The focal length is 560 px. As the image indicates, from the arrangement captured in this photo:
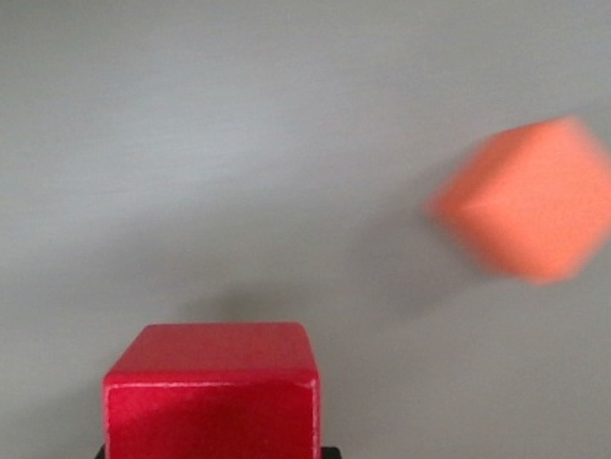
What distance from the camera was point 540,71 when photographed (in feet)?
0.934

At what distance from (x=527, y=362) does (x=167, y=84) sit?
0.224 metres

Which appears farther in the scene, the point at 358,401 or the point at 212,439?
the point at 358,401

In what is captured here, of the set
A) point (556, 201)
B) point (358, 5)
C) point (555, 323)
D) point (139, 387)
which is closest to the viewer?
point (139, 387)

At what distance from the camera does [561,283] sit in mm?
293

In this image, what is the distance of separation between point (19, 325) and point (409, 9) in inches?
9.18

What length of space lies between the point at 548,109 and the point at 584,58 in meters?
0.030

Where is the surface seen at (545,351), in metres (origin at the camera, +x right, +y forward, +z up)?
(0.122, 0.294, -0.062)

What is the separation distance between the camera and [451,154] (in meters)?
0.279

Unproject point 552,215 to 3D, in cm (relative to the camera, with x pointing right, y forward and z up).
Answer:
(10.2, 24.4, 0.6)

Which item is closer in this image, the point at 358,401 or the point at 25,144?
the point at 25,144

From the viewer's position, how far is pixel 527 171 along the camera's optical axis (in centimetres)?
24.1

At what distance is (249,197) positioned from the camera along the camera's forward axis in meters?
0.263

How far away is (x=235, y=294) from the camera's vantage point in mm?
265

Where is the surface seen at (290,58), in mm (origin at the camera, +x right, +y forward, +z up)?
(-8, 263, 78)

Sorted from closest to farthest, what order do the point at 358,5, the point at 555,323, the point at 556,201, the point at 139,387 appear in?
1. the point at 139,387
2. the point at 556,201
3. the point at 358,5
4. the point at 555,323

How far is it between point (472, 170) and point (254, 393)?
0.629ft

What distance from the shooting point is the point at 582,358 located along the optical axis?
0.298m

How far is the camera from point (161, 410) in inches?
4.79

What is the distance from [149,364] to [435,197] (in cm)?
18.5

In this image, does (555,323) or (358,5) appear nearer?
(358,5)

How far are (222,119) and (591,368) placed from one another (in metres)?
0.226

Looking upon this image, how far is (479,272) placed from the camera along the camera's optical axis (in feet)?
0.937
